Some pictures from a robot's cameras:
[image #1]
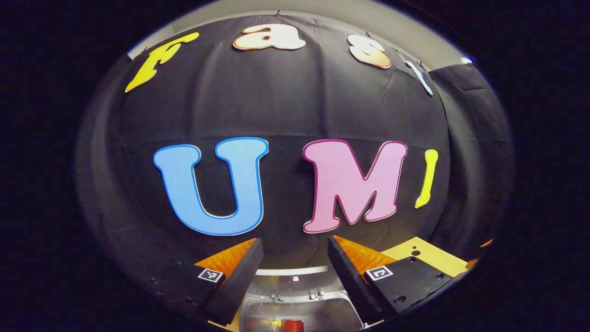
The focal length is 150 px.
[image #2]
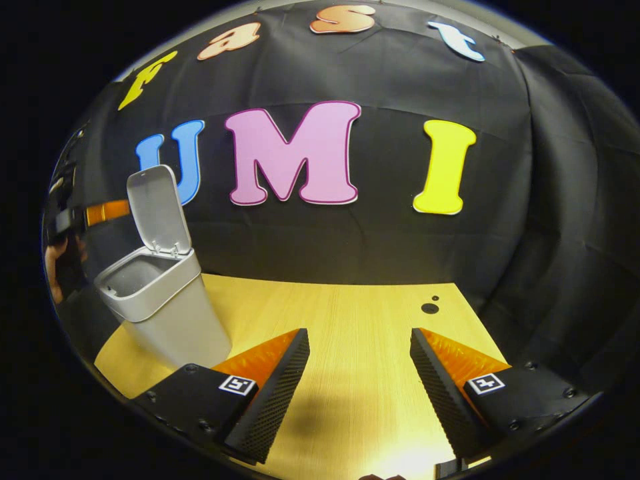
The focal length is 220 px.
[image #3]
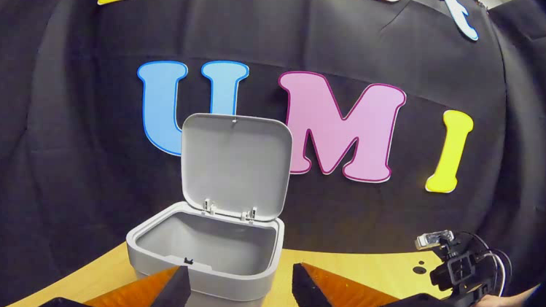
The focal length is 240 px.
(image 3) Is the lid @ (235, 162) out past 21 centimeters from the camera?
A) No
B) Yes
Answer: B
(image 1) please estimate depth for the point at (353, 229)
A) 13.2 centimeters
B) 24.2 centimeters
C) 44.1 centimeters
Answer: C
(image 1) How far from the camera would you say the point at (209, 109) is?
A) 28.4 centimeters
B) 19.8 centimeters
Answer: A
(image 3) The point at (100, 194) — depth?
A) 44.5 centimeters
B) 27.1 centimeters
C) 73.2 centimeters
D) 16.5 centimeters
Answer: C
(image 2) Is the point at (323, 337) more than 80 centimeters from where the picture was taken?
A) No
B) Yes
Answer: A
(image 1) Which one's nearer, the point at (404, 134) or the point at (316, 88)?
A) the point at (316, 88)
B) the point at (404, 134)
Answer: A
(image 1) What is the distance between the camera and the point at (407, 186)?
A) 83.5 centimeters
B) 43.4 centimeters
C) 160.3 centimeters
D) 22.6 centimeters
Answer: B
